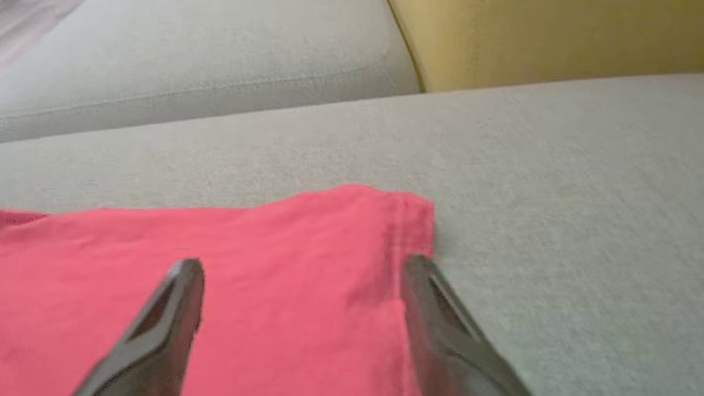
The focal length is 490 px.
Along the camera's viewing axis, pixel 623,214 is 24.9cm out.
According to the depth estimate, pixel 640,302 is 20.4cm from the camera.
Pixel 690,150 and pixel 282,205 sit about 23.0cm from each other.
